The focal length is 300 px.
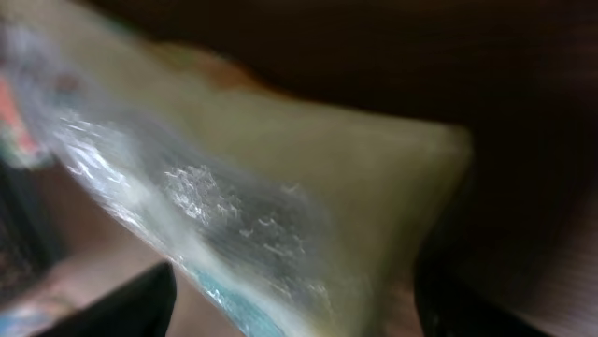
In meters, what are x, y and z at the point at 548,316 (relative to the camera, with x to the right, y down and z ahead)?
(0.066, 0.039, 0.079)

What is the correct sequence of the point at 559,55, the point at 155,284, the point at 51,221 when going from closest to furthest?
the point at 559,55
the point at 155,284
the point at 51,221

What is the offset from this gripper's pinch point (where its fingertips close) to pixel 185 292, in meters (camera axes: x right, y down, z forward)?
(-0.086, 0.062, 0.139)

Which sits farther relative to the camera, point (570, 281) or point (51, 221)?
point (51, 221)

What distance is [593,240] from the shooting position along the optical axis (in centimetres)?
6.7

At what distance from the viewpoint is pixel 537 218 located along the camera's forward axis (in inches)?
2.86

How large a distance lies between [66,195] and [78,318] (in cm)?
36.8

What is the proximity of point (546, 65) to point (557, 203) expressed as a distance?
0.03 metres

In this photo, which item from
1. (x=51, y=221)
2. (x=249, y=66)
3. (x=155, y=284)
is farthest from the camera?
(x=51, y=221)

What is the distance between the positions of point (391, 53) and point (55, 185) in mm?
439

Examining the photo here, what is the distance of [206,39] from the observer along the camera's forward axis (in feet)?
0.39

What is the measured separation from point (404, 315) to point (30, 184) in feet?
1.91

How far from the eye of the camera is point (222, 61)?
11.7 centimetres

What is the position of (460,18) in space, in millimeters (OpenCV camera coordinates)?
(37, -33, 67)

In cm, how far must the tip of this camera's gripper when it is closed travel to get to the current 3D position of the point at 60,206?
43.5

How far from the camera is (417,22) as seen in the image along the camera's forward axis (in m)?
0.07

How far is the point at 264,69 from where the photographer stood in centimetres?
10.6

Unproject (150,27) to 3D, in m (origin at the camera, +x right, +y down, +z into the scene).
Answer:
(-0.066, -0.064, 0.137)

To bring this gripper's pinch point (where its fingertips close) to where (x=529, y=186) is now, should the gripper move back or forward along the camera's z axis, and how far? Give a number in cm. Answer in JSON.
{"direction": "back", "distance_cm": 2.3}

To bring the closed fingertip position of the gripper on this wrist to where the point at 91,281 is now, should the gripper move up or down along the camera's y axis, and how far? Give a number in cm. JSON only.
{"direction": "down", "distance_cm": 14.2}

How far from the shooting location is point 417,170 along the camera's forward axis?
81mm

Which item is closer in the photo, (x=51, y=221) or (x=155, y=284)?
(x=155, y=284)

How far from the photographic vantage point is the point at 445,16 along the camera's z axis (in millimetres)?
69

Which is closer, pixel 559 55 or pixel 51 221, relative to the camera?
pixel 559 55

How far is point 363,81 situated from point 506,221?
53 millimetres

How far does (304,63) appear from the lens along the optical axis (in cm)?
9.6

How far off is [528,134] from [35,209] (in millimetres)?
657
